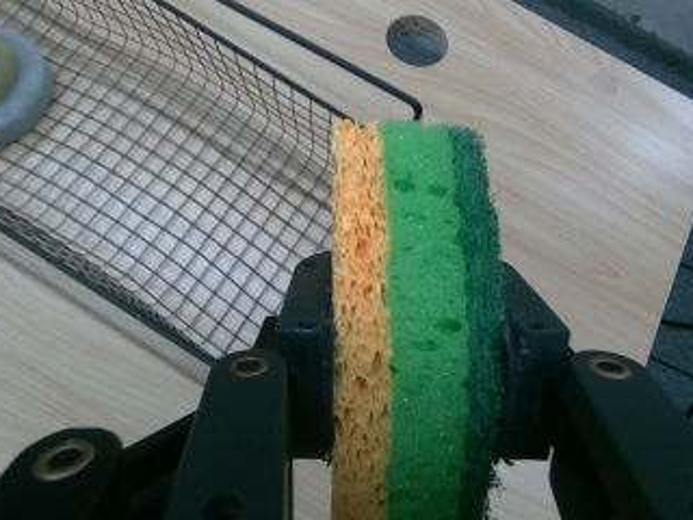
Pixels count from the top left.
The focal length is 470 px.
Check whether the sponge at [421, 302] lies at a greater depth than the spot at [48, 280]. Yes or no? no
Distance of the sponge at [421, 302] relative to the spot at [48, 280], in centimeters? 28.4 centimeters
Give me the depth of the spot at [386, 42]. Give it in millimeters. 362 millimeters
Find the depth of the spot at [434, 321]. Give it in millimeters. 75 millimeters
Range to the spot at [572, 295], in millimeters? 314 millimeters
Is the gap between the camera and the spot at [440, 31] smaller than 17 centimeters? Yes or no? no
